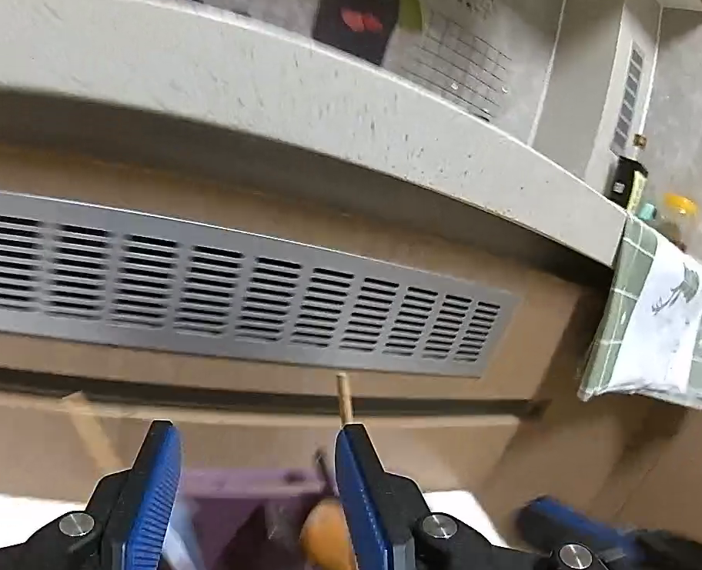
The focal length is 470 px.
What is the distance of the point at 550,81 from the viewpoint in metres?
1.048

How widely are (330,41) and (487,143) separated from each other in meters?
0.631

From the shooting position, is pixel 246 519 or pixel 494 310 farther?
pixel 494 310

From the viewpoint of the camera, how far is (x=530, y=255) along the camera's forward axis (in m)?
0.387

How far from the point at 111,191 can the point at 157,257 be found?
45 millimetres

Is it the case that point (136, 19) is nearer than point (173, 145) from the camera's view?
Yes

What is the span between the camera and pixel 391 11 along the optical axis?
821mm

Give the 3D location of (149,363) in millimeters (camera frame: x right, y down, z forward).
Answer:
(-120, 47, 264)

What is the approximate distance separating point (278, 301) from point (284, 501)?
121 mm

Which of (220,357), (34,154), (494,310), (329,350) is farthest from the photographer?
(494,310)

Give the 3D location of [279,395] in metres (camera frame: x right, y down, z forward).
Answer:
(-0.050, 0.079, 0.329)

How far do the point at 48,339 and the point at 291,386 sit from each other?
0.164m

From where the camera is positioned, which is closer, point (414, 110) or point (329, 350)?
point (414, 110)

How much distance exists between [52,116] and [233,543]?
255 millimetres

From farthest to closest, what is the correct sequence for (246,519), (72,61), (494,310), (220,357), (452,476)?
(452,476)
(494,310)
(220,357)
(246,519)
(72,61)

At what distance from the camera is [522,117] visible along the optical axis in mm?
1068

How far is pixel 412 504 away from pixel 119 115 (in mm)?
218

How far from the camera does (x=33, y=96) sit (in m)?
0.181

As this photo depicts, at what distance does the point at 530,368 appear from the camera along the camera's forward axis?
45.3 centimetres

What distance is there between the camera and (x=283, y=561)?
0.742ft

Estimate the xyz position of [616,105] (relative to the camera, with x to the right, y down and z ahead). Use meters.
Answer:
(0.643, -0.416, 0.935)

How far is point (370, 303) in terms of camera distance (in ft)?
1.060

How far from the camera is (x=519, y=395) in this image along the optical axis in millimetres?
462
